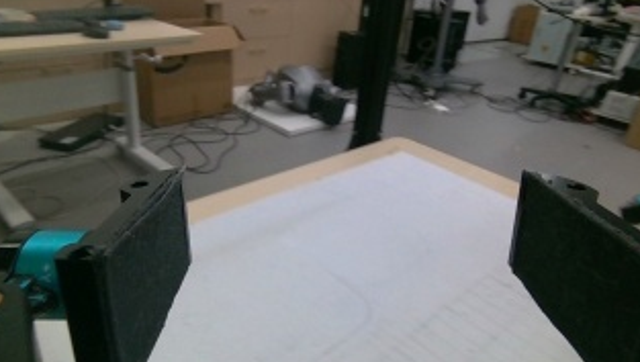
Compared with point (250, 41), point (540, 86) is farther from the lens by 95 cm.
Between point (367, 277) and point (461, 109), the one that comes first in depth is point (367, 277).
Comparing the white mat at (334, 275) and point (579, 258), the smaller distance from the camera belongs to point (579, 258).
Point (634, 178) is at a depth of 239 cm.
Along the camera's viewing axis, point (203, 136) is 240 cm out.
